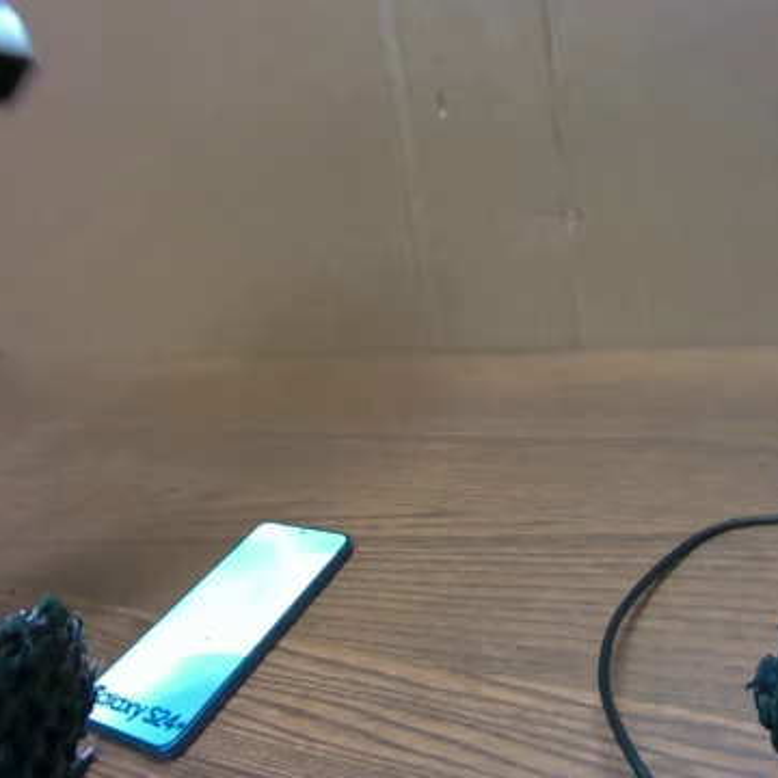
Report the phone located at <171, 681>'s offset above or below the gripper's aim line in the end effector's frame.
down by 207 millimetres
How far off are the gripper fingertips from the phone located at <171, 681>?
308 millimetres
